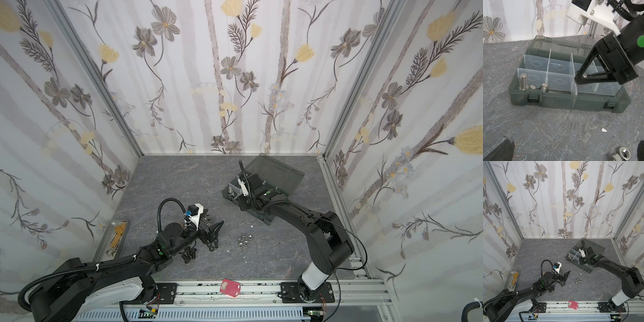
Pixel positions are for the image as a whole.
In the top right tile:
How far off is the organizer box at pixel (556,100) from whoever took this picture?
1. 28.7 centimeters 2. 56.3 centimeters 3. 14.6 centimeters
1
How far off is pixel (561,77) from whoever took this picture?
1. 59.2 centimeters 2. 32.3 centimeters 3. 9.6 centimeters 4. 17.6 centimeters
2
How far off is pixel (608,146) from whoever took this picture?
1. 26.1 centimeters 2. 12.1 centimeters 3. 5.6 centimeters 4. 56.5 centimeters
1
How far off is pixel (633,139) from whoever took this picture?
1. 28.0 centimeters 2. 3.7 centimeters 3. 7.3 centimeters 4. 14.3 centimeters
1
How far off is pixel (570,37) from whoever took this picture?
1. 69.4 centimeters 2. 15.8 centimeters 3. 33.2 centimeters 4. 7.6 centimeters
1
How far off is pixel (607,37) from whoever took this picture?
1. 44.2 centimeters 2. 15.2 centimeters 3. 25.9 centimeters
2
